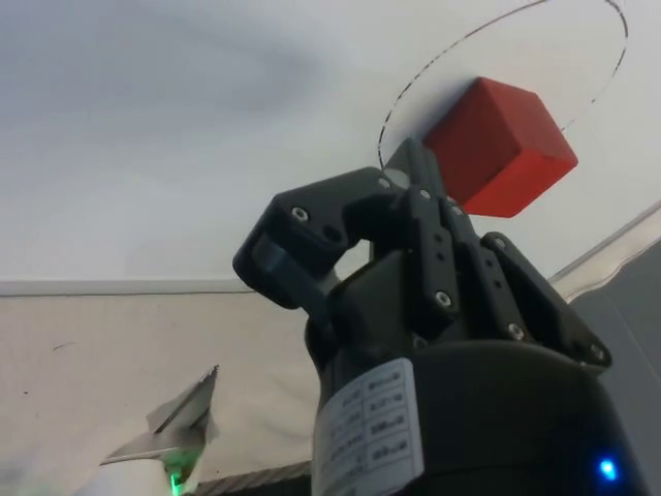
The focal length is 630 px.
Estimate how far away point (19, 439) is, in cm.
53.9
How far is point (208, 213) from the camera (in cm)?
36.3
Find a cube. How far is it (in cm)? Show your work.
Position in the image: (501, 151)
Edges: (456, 99), (537, 198)
Apparent size = sqrt((537 - 456)^2 + (198 - 99)^2) = 128 px
Real size ≈ 6.8 cm
Depth = focal length * real size / apparent size = 630 * 6.8 / 128 = 33.5 cm
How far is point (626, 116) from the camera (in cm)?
40.3
